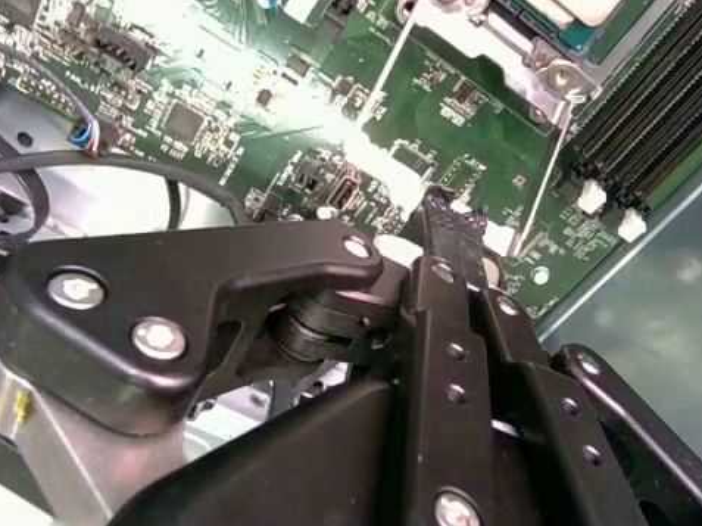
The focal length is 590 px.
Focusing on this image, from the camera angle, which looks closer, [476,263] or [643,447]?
[643,447]

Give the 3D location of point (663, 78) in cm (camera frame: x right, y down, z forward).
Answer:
(10.4, -6.2, 18.9)

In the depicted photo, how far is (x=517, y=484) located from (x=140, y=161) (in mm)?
172

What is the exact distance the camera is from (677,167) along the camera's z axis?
0.204 m

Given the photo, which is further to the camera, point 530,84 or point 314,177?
point 314,177

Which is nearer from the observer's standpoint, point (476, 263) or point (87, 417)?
point (87, 417)

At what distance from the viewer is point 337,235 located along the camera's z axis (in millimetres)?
116

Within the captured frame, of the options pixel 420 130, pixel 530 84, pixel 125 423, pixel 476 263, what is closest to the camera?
pixel 125 423

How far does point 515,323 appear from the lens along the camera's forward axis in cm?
12.0

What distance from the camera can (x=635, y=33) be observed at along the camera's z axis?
0.181 metres

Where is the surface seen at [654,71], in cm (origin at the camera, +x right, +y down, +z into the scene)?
(9.9, -6.3, 18.6)

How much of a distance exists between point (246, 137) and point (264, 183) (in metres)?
0.018

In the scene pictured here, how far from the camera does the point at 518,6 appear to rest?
0.177 meters

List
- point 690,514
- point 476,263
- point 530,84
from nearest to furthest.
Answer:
point 690,514 → point 476,263 → point 530,84

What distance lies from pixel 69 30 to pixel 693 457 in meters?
0.209

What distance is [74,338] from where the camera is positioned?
0.067 metres

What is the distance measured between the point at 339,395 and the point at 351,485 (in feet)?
0.054

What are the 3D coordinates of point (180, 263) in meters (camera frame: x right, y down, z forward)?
(-0.025, 0.000, 0.087)

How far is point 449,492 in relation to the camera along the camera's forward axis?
2.54 inches

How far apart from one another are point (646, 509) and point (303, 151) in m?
0.156

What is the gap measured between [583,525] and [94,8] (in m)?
0.197

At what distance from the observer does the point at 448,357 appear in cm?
9.0

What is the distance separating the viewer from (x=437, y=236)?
0.143 m
